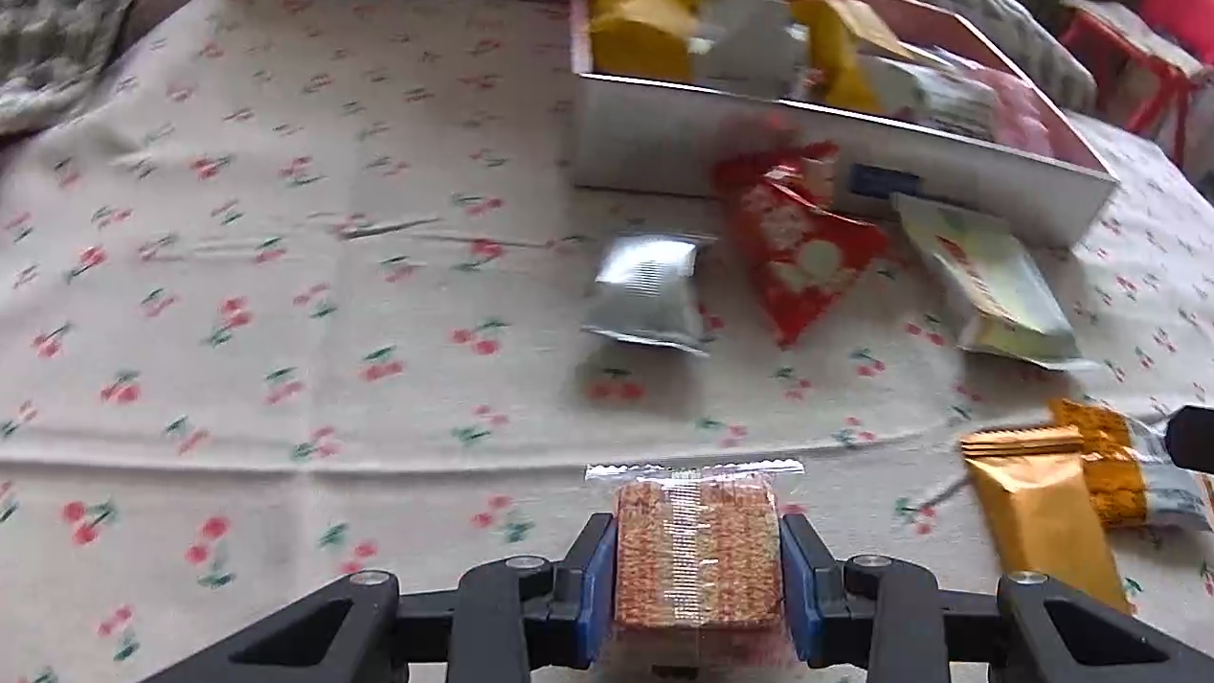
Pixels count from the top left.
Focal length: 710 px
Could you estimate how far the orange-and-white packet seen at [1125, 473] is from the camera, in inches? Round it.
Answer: approx. 8 in
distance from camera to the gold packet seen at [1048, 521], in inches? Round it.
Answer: approx. 7 in
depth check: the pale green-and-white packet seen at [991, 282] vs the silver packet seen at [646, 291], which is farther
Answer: the pale green-and-white packet
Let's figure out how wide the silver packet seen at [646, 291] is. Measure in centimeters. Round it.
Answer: approx. 3 cm
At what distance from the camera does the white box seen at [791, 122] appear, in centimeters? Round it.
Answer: approx. 25 cm
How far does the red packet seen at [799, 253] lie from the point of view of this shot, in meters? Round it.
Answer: approx. 0.23 m
